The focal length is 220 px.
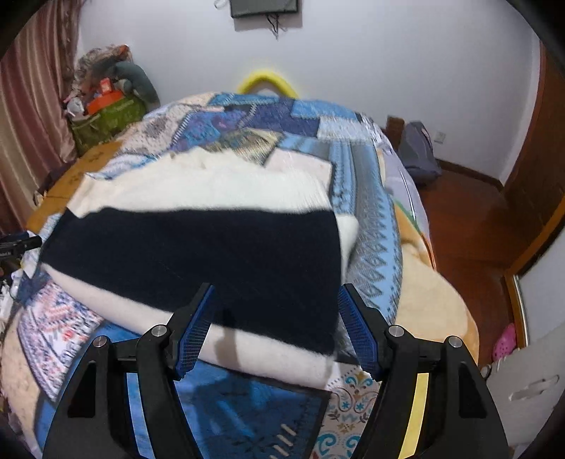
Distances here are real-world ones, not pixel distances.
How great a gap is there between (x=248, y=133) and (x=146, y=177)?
198 millimetres

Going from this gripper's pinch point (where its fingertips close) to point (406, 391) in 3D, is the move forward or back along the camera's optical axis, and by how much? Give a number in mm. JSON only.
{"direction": "back", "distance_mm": 87}

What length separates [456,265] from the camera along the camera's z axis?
2.642ft

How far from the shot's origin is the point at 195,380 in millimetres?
128

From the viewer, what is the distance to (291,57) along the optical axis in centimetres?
99.1

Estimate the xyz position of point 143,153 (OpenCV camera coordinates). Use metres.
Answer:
(-0.385, -0.236, 0.519)

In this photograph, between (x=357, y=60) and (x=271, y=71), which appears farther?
(x=271, y=71)

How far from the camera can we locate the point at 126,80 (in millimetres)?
965

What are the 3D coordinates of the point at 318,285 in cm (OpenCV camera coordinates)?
(2.7, 3.2, 13.2)

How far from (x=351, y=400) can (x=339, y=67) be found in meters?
1.468

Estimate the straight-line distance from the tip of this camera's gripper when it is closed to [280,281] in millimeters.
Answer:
9

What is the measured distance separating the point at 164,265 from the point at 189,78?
5.164ft

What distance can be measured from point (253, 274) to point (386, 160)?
1.443ft

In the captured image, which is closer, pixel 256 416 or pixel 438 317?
pixel 256 416

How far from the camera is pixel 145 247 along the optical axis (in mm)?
163

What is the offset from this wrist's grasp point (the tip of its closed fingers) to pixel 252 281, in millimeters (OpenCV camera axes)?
(-16, -7, 9)

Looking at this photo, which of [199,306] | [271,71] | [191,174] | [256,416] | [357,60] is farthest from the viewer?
[271,71]

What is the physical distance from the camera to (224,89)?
3.969ft

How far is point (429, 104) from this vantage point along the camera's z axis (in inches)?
39.14

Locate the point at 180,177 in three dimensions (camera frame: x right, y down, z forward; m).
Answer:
(-0.117, -0.071, 0.245)

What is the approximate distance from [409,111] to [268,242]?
1541mm

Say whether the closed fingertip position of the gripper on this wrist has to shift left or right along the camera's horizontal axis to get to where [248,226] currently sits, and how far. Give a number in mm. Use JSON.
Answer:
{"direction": "left", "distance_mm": 21}

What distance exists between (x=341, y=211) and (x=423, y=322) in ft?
0.478

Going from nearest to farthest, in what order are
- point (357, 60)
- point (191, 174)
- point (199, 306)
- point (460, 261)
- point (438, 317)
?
point (199, 306) < point (438, 317) < point (191, 174) < point (460, 261) < point (357, 60)

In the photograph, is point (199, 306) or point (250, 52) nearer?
point (199, 306)

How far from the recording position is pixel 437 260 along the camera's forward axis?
33.12 inches

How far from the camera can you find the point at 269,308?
0.419 feet
